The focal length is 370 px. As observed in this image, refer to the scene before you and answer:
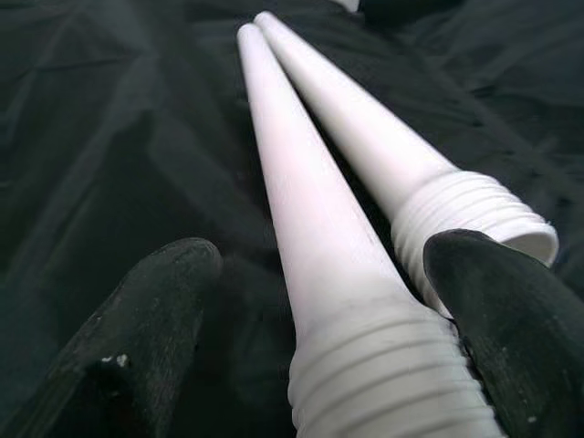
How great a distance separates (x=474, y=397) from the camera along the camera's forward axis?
0.07 m

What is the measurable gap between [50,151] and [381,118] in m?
0.14

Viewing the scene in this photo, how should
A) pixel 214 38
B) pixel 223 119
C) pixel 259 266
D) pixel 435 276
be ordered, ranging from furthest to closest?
pixel 214 38
pixel 223 119
pixel 259 266
pixel 435 276

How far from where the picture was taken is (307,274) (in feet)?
0.31

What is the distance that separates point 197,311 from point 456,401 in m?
0.06

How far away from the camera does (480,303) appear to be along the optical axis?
0.241ft

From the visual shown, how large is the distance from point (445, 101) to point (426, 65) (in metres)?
0.05

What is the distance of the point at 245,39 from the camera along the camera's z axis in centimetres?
21.7

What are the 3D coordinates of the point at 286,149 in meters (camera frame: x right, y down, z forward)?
(-0.002, -0.024, 0.134)

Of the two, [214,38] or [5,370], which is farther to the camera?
[214,38]

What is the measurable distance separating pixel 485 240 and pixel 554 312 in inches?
1.08

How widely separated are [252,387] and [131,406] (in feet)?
0.15

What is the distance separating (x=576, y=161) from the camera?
17.0 cm

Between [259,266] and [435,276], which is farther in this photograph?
[259,266]

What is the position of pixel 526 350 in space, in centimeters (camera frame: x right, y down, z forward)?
(4.0, 2.3, 6.2)

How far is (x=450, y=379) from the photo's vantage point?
71mm

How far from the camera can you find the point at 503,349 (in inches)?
2.65

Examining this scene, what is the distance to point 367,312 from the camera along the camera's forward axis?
8.2 centimetres

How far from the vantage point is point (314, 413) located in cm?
7.3

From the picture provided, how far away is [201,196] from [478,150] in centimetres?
13.6

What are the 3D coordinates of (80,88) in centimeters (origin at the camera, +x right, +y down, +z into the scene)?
(-11.4, -6.8, 19.7)

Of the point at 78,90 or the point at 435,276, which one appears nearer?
the point at 435,276

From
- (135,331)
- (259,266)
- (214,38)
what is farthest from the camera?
(214,38)
